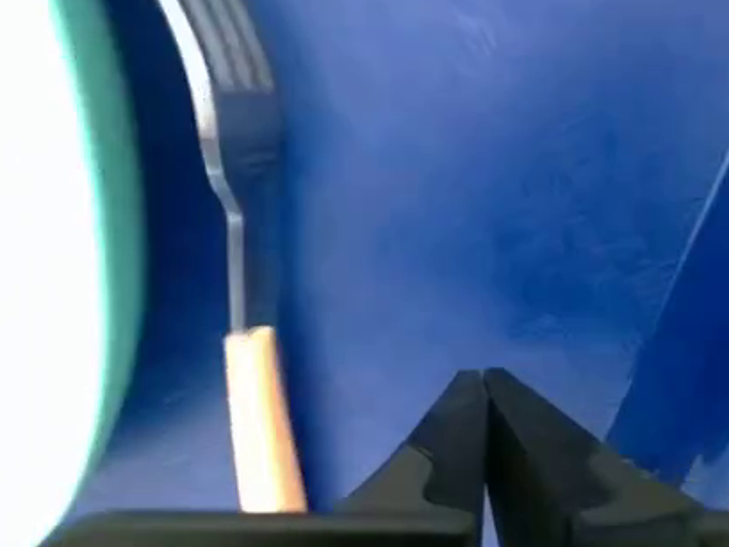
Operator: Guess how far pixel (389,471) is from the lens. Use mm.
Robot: The camera is 66mm from pixel (389,471).
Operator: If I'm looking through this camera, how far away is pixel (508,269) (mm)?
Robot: 118mm, roughly.
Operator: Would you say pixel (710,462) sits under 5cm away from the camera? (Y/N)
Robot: N
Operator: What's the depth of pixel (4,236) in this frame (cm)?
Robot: I'd say 15.4cm.
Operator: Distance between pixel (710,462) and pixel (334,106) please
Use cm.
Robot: Roughly 10.1cm.
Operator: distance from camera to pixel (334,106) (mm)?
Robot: Roughly 123mm.
